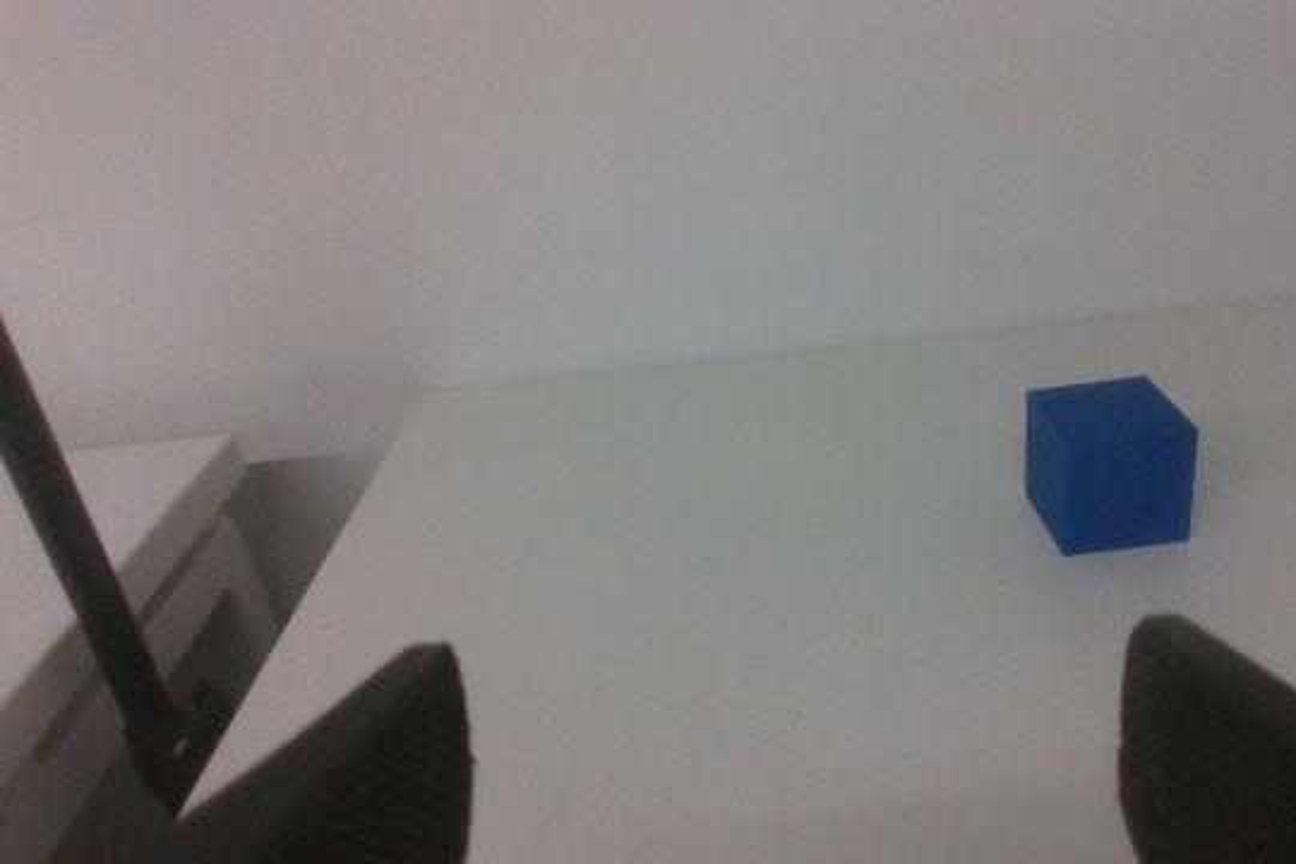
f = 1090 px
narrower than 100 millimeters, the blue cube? yes
